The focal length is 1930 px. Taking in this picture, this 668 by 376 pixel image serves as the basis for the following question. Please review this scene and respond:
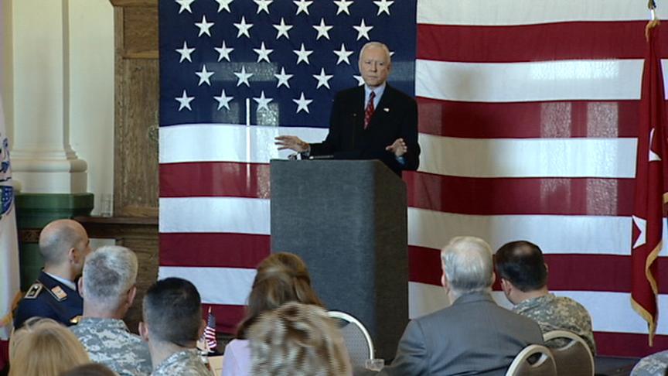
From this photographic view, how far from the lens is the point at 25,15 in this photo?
1409 cm

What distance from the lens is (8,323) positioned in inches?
479

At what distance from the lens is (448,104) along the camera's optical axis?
12.5 meters

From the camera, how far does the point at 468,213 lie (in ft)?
41.0

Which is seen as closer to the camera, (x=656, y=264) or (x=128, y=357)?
(x=128, y=357)

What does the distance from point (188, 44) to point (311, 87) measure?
94cm

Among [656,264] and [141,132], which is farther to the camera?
[141,132]

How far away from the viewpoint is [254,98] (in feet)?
43.1

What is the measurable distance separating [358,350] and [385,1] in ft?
19.8

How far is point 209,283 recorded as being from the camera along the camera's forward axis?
44.0ft

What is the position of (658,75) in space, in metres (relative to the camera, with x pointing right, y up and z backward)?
(1.82, 0.63, -10.83)

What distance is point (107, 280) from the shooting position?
6438 mm

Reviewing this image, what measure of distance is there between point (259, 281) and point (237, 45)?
7.17 meters

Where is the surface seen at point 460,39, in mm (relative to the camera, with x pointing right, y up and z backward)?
(813, 952, -12415)

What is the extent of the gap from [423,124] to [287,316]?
8.99 m

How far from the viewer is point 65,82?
1430 cm

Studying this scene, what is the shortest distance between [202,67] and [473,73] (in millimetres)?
2014

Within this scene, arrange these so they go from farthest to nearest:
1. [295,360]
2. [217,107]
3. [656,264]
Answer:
[217,107], [656,264], [295,360]

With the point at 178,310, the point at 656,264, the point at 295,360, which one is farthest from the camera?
the point at 656,264

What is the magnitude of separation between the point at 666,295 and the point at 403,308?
3055mm

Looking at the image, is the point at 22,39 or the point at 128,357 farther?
the point at 22,39

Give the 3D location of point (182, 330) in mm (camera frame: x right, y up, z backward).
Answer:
(-427, -401, -5422)

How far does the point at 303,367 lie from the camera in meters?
3.56
